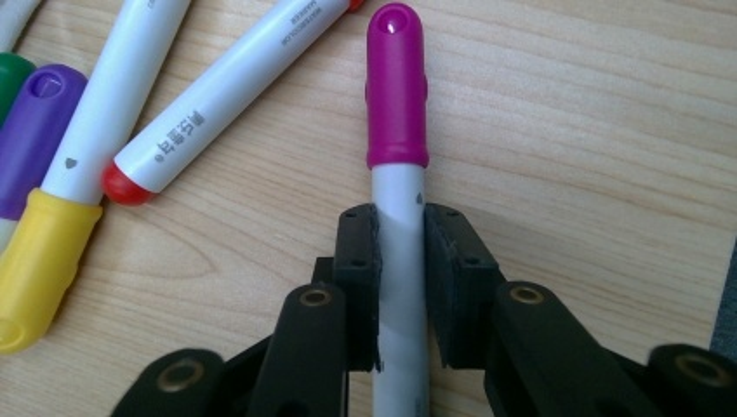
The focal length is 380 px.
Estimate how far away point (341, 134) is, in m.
0.12
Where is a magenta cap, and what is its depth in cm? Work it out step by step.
Location: (395, 79)
Edges: (367, 86), (426, 84)
Apparent size = sqrt((426 - 367)**2 + (86 - 84)**2) = 59 px
Physical size ~ 1.4 cm
Depth = focal length * physical size / apparent size = 380 * 1.4 / 59 = 9.0 cm
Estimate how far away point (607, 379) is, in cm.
4.9
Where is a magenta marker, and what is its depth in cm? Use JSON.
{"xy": [397, 158], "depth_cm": 8.5}
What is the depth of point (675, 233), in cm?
10.9
